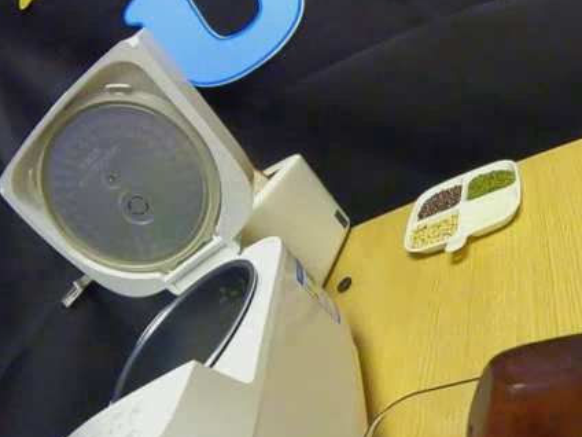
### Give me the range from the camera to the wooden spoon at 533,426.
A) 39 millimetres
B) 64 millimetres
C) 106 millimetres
B)

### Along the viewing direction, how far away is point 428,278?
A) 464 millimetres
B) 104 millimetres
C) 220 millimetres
A)

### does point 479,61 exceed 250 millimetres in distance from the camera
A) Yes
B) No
A)

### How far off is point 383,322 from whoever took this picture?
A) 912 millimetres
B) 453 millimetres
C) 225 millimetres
B)

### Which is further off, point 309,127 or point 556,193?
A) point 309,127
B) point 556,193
A)

